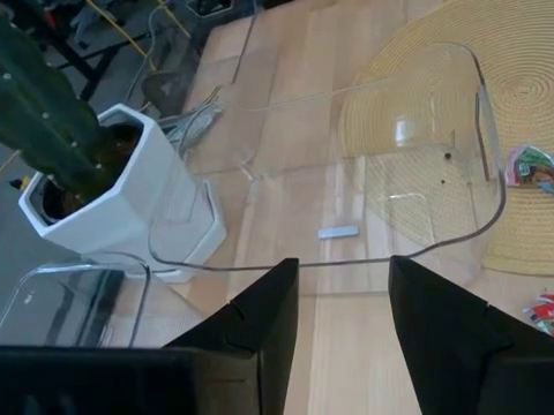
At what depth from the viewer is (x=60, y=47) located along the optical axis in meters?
3.047

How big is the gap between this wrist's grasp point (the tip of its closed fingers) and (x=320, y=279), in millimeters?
241

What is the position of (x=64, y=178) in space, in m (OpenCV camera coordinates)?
(-0.172, -0.024, 0.311)

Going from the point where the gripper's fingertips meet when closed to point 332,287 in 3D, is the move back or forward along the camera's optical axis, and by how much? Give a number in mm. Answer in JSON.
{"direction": "forward", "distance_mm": 225}

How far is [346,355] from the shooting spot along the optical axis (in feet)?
0.977

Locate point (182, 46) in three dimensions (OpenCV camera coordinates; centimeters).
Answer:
(-15.5, -26.6, 62.9)

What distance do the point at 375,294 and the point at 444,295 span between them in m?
0.249

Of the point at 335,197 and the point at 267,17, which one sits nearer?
the point at 335,197

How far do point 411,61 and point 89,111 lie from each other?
1.168ft

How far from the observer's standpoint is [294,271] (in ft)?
0.313

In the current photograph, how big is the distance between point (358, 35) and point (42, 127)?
413 mm

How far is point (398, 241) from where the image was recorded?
33.1 cm

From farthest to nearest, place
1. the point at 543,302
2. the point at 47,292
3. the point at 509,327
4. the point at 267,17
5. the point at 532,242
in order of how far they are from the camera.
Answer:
the point at 267,17, the point at 47,292, the point at 532,242, the point at 543,302, the point at 509,327

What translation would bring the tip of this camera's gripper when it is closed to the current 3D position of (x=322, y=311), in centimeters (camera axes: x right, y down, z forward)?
(2.4, 7.2, 21.7)

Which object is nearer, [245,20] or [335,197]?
[335,197]

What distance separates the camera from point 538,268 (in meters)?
0.272

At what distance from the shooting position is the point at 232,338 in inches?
2.42

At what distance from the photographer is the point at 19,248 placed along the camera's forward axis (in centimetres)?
220.8

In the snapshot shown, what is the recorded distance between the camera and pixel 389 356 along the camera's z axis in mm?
284

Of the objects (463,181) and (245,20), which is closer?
(463,181)

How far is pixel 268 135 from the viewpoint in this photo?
1.570ft

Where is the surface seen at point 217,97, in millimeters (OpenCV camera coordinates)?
(-88, -164, 565)

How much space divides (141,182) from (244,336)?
0.279m

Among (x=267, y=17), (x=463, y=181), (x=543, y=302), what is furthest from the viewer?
(x=267, y=17)

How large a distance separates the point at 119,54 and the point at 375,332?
3502 mm

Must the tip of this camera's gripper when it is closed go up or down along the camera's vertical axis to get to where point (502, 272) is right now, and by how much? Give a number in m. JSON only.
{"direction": "down", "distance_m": 0.031}

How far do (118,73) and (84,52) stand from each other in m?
0.639
